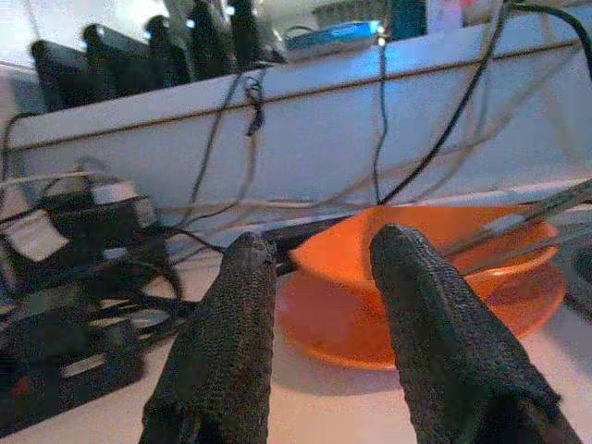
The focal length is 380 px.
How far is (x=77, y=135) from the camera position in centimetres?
50.6

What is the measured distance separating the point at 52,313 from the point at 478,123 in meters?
0.466

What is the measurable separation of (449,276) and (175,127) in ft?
1.587

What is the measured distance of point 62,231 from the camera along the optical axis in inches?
16.43

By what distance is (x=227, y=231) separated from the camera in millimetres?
515

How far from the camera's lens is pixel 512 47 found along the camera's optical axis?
0.413 m

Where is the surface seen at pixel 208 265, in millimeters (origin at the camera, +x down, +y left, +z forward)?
(55, 118, 487)

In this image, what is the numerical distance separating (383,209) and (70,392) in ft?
1.013

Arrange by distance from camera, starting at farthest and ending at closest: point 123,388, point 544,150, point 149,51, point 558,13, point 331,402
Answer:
point 149,51
point 544,150
point 558,13
point 123,388
point 331,402

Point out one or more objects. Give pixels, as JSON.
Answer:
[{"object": "orange bowl", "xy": [439, 223]}]

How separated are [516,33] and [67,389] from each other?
1.775 feet

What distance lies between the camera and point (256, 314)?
0.070 meters

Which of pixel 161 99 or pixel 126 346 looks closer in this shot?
pixel 126 346

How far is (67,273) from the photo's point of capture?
41.6 cm

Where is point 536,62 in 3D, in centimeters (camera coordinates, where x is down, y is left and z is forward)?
(-18.3, -27.1, 41.8)

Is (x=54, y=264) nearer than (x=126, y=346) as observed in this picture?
No

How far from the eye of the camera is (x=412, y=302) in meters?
0.074

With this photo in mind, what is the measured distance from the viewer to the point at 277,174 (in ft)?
1.608
